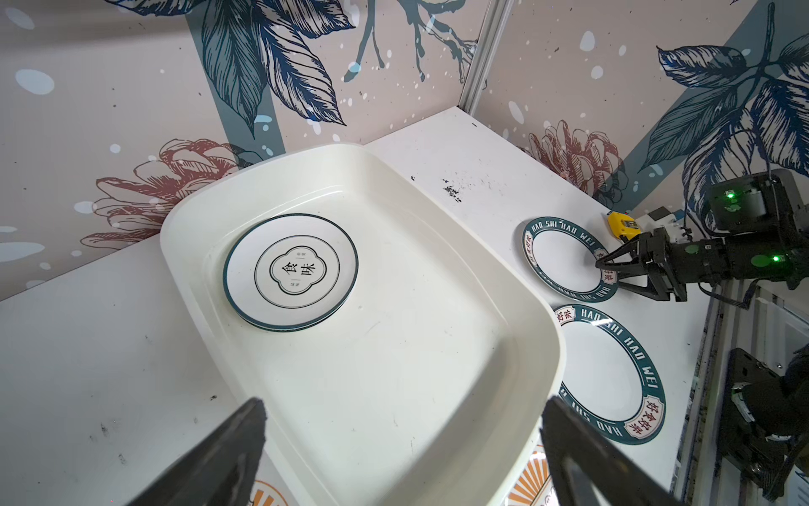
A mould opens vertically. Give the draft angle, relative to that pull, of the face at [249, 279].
approximately 78°
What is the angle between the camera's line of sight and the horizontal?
approximately 52°
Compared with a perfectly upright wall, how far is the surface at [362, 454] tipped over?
approximately 89°
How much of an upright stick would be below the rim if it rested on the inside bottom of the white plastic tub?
approximately 3.4 inches
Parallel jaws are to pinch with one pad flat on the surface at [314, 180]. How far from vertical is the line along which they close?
approximately 75°
